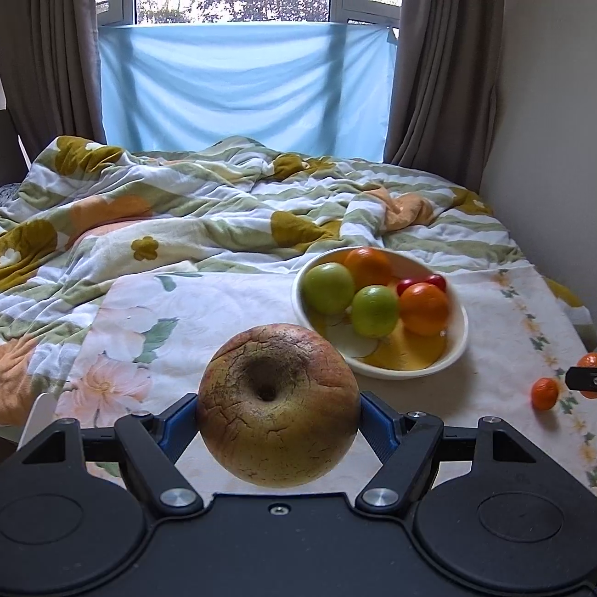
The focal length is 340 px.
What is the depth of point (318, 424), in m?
0.113
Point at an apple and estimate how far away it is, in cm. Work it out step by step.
Location: (278, 394)
Endpoints: (278, 323), (278, 487)
Size in the image = 487 - 323 = 164 px
Actual size ≈ 6.3 cm
Depth = focal length × actual size / size in the image = 340 × 6.3 / 164 = 13.1 cm
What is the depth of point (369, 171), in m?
1.151
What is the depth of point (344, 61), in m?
1.135
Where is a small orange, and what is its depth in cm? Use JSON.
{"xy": [423, 303], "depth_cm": 32.9}
